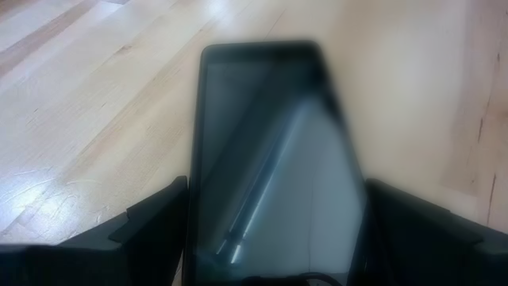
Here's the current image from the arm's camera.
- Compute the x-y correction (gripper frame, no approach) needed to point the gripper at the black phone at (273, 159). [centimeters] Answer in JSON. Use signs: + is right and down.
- {"right_cm": -0.4, "down_cm": -1.7}
